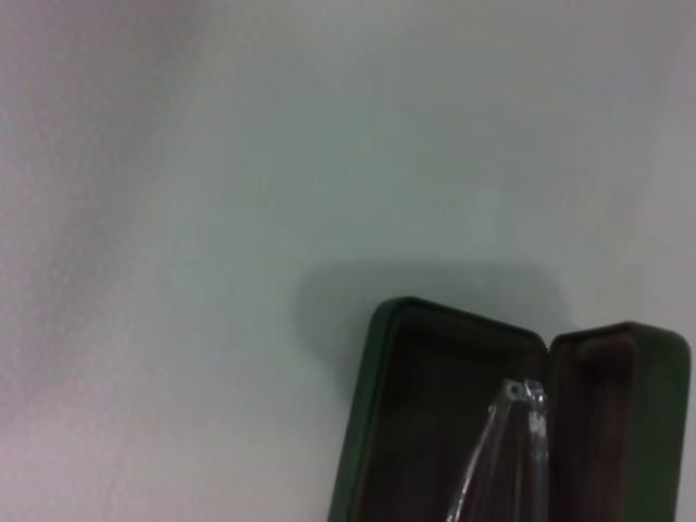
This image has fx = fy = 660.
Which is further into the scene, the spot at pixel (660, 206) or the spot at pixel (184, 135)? That's the spot at pixel (660, 206).
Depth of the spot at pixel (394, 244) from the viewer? Close to 250 mm.
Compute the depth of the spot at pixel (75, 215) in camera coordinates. Estimated at 207 mm.
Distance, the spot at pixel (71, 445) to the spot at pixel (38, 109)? Roughly 104 mm.
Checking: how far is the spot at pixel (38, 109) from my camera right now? Around 207 mm.
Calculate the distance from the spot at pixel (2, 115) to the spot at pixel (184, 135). My estimate is 54 mm.
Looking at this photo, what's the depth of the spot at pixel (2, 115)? The depth is 203 mm.
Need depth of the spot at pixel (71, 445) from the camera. Somewhere near 199 mm.
